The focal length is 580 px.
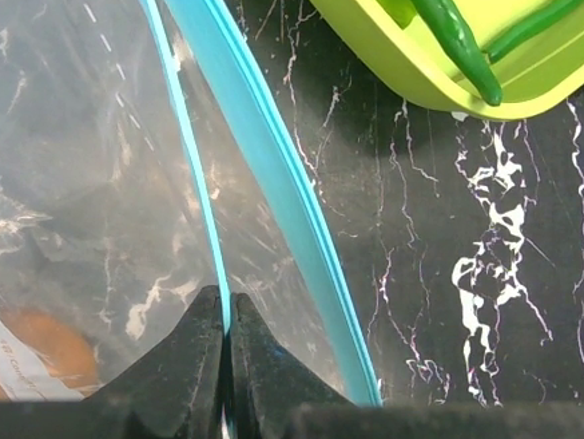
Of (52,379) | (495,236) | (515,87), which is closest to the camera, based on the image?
(52,379)

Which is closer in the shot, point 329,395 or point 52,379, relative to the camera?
point 329,395

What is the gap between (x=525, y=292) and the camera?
413mm

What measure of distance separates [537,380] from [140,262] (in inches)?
11.14

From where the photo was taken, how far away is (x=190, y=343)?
10.4 centimetres

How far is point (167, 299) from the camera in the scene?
33.3 cm

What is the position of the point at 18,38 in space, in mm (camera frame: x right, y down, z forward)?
(-155, -103, 315)

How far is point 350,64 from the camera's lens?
381mm

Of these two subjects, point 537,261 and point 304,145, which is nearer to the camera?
point 304,145

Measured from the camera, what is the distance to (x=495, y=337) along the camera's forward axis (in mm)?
404

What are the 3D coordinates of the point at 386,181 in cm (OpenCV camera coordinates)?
(6.0, -2.4, 38.5)

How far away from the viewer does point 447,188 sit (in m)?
0.40

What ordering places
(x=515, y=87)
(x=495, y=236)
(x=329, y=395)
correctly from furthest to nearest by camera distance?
(x=495, y=236), (x=515, y=87), (x=329, y=395)

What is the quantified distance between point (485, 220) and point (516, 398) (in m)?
0.12

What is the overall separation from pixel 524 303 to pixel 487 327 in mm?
34

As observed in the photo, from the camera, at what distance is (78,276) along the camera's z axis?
0.32 meters

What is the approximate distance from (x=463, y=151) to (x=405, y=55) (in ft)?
0.40

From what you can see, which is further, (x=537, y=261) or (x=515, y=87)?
(x=537, y=261)

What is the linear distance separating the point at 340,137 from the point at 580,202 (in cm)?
18.8

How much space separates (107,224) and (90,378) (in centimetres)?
8.8

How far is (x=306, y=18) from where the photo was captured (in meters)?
0.37

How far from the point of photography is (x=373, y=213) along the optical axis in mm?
380

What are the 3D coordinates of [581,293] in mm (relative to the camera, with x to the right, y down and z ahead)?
(204, 53, 428)
